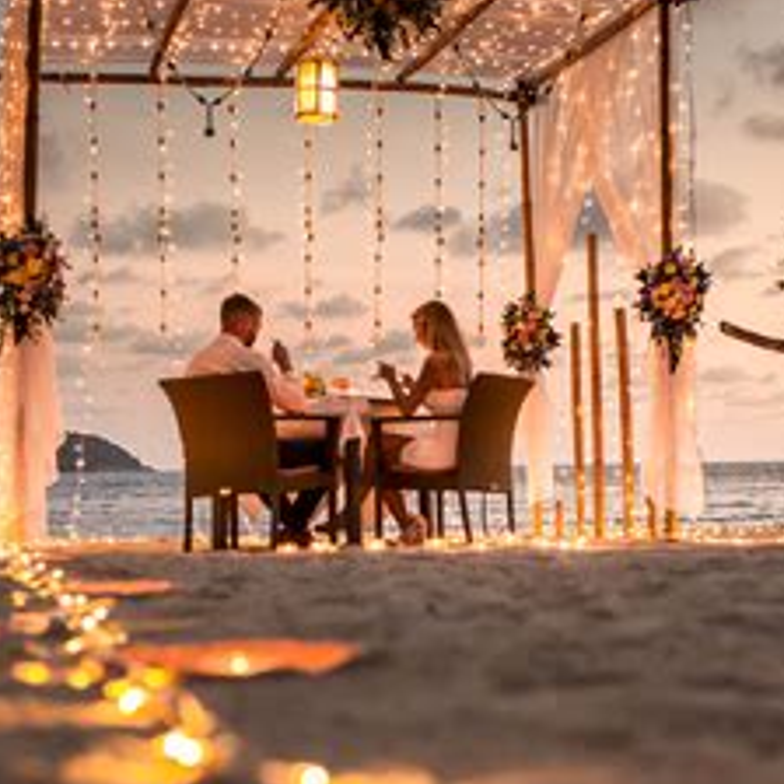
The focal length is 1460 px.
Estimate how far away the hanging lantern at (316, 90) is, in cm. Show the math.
Edge pixels: (316, 56), (315, 124)
True size ≈ 35.6 cm
Apparent size = √((316 − 315)² + (124 − 56)²) = 68 px
Distance = focal length × true size ÷ apparent size = 1460 × 35.6 ÷ 68 = 764.4 cm
